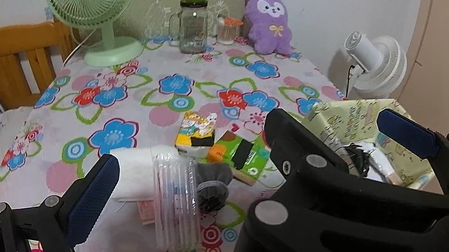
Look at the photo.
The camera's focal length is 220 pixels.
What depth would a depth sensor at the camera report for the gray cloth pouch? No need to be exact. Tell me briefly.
Somewhere near 22 centimetres.
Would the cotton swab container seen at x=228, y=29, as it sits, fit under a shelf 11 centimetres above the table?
Yes
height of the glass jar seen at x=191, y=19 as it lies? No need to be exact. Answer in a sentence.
It's 13 centimetres tall.
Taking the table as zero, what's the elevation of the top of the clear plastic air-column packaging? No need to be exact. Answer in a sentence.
Its top is 5 centimetres up.
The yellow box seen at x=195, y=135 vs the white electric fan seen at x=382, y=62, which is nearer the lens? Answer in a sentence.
The yellow box is closer.
